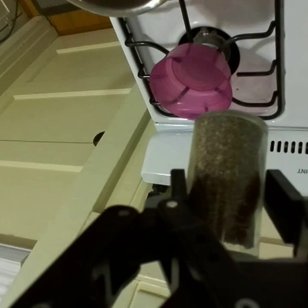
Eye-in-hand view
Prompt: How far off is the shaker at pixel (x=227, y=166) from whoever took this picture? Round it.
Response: 0.15 m

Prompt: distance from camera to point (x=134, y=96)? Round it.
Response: 0.88 m

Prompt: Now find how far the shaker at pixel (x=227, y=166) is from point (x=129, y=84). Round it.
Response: 1.10 m

